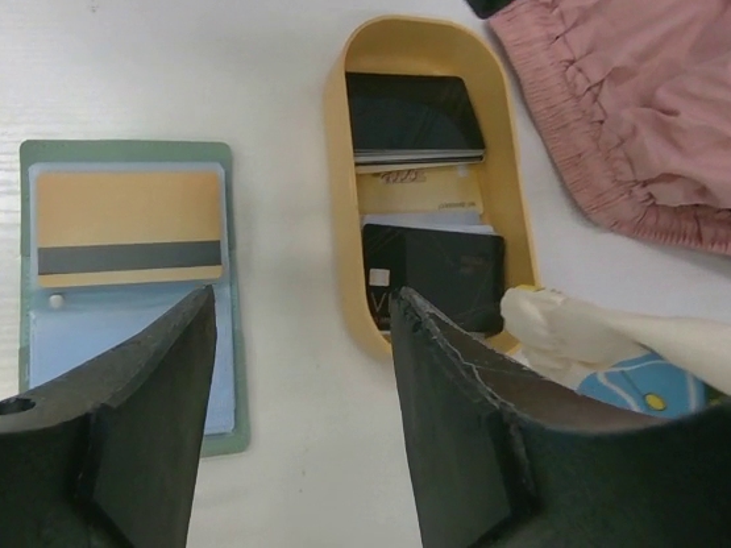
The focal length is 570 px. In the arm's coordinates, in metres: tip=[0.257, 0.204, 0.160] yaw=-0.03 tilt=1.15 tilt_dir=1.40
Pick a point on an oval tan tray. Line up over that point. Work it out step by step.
Oval tan tray: at (337, 219)
Going straight down, the gripper lands at: (218, 334)
Offset right in the image ≈ 0.060 m
Offset up in the image ≈ 0.061 m
Image right, in the arm's axes = (cos(yaw), sin(yaw)) = (cos(-0.03), sin(-0.03)) = (1.000, -0.030)
Image up, in the arm's axes = (-sin(yaw), cos(yaw)) = (0.030, 1.000)
Move = offset right × image right + offset up × image up = 0.060 × (1.000, -0.030) + 0.061 × (0.030, 1.000) = (0.062, 0.059) m
Goal = tip + move = (0.257, 0.204) + (0.062, 0.059) = (0.319, 0.263) m
Distance to move = √(0.062² + 0.059²) = 0.086 m
Lined up before moving (within 0.02 m)? 0.086 ≥ 0.02, so no
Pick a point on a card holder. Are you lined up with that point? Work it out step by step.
Card holder: at (98, 311)
Going straight down, the gripper lands at: (218, 334)
Offset right in the image ≈ -0.058 m
Offset up in the image ≈ 0.009 m
Image right, in the arm's axes = (cos(yaw), sin(yaw)) = (cos(-0.03), sin(-0.03)) = (1.000, -0.030)
Image up, in the arm's axes = (-sin(yaw), cos(yaw)) = (0.030, 1.000)
Move = offset right × image right + offset up × image up = -0.058 × (1.000, -0.030) + 0.009 × (0.030, 1.000) = (-0.058, 0.011) m
Goal = tip + move = (0.257, 0.204) + (-0.058, 0.011) = (0.199, 0.215) m
Distance to move = √((-0.058)² + 0.011²) = 0.059 m
Lined up (within 0.02 m)? 0.059 ≥ 0.02, so no
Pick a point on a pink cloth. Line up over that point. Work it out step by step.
Pink cloth: at (701, 61)
Going straight down, the gripper lands at: (218, 334)
Offset right in the image ≈ 0.282 m
Offset up in the image ≈ 0.167 m
Image right, in the arm's axes = (cos(yaw), sin(yaw)) = (cos(-0.03), sin(-0.03)) = (1.000, -0.030)
Image up, in the arm's axes = (-sin(yaw), cos(yaw)) = (0.030, 1.000)
Move = offset right × image right + offset up × image up = 0.282 × (1.000, -0.030) + 0.167 × (0.030, 1.000) = (0.287, 0.159) m
Goal = tip + move = (0.257, 0.204) + (0.287, 0.159) = (0.544, 0.363) m
Distance to move = √(0.287² + 0.159²) = 0.328 m
Lined up before moving (within 0.02 m)? 0.328 ≥ 0.02, so no
